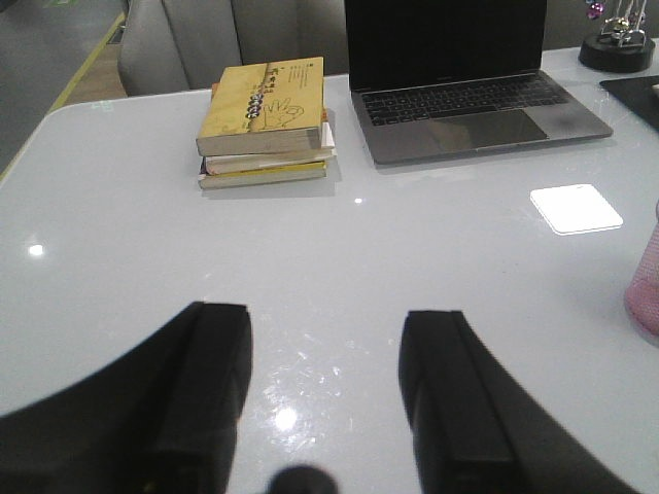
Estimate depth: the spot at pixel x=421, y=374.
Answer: Around 9.1cm.
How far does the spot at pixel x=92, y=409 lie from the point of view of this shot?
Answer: Around 7.1cm.
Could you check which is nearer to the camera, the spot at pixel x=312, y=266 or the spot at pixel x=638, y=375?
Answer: The spot at pixel x=638, y=375.
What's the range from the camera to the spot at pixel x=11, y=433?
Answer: Around 6.5cm.
